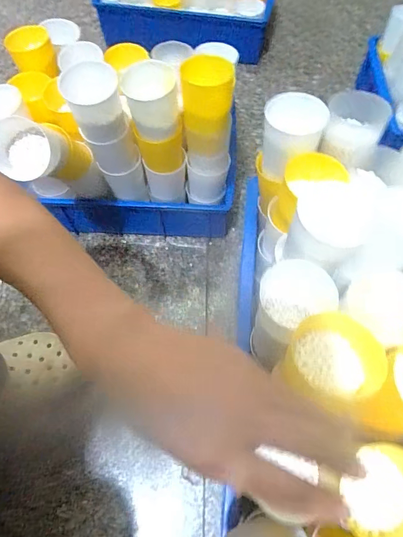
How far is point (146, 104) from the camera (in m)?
0.398
